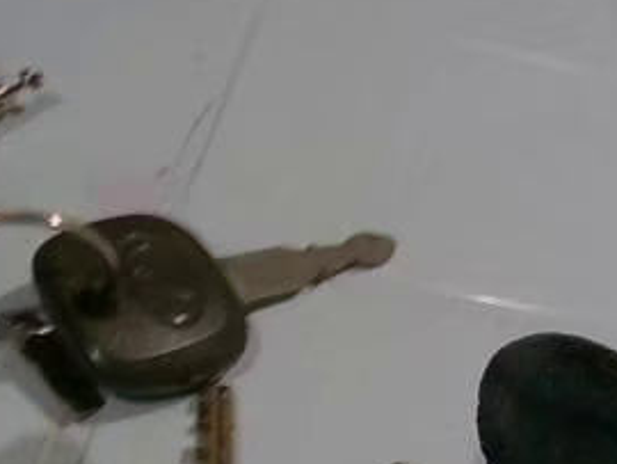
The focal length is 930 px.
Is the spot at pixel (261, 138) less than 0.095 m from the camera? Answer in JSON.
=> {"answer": false}
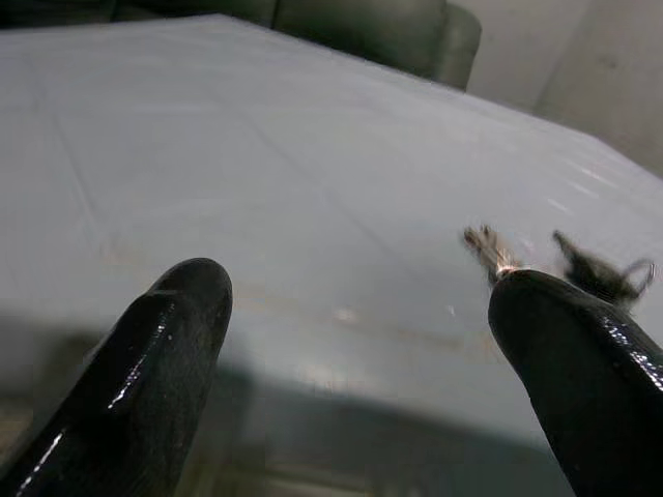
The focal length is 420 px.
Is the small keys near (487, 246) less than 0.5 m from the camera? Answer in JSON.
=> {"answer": true}
